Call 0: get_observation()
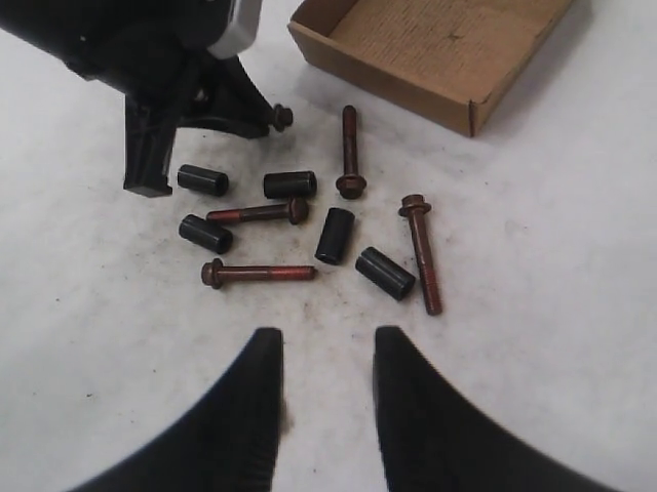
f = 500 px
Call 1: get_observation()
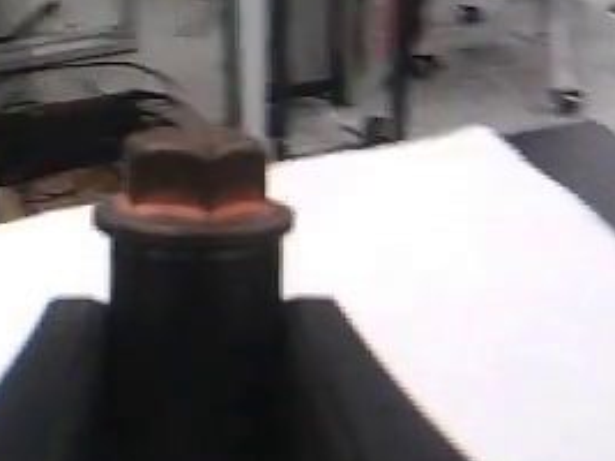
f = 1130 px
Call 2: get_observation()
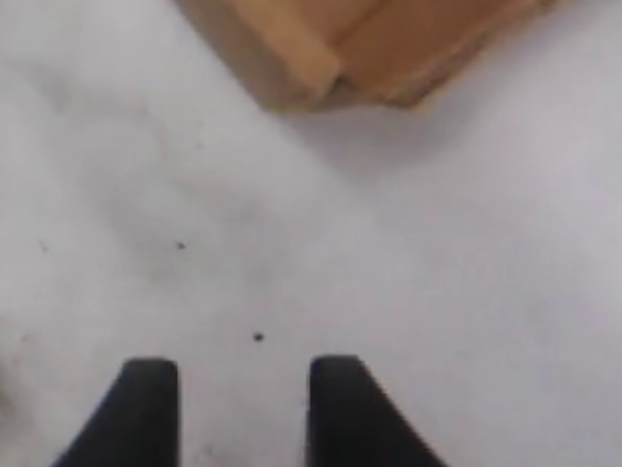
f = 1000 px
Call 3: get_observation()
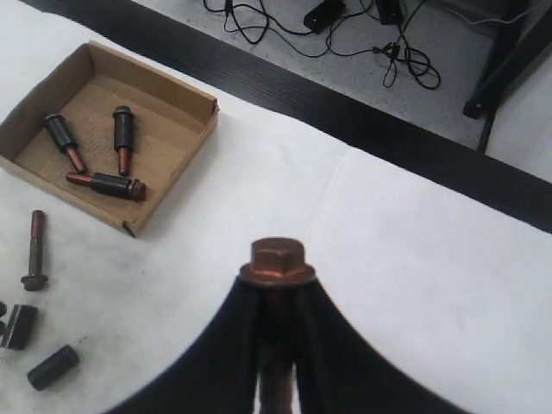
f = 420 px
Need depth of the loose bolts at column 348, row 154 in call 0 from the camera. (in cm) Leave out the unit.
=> 34.3
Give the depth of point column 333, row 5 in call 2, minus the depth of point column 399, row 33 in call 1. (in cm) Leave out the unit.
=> -216.3
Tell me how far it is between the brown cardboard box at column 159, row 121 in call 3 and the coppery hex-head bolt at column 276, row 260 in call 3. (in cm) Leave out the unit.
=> 37.6
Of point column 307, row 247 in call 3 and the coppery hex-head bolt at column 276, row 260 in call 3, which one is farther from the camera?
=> point column 307, row 247 in call 3
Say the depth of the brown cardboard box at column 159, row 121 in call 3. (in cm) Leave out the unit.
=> 45.1
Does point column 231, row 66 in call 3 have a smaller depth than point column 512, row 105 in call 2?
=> No
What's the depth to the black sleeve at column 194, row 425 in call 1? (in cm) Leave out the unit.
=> 10.9
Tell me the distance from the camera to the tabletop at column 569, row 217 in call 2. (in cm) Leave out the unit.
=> 16.3
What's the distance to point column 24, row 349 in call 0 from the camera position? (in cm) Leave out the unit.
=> 36.0
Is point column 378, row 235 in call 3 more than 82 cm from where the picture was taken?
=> No
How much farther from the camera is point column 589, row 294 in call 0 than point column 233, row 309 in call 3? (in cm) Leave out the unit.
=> 18.6
